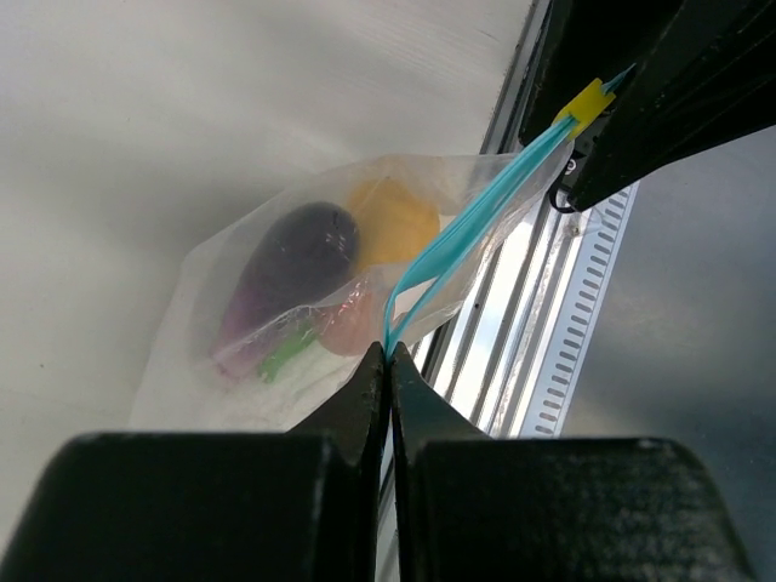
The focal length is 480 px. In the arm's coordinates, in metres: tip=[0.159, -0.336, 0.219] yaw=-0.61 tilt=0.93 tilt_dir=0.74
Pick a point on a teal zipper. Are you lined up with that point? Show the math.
Teal zipper: pixel (473, 218)
Where the gripper would land if it went straight down: (316, 325)
Offset right in the picture ≈ 0.025 m
Offset up in the picture ≈ 0.041 m
Picture right, in the arm's axes = (cos(yaw), sin(yaw)) = (cos(-0.61), sin(-0.61)) = (0.820, -0.573)
Picture up, in the arm's axes = (-sin(yaw), cos(yaw)) = (0.573, 0.820)
Move = offset right * picture right + offset up * picture up = 0.025 * (0.820, -0.573) + 0.041 * (0.573, 0.820) = (0.044, 0.019) m
Target = tip + move = (0.159, -0.336) + (0.044, 0.019) = (0.203, -0.317) m
Length of the move = sqrt(0.044^2 + 0.019^2) = 0.048 m
Lined up (within 0.02 m)? 0.048 >= 0.02, so no
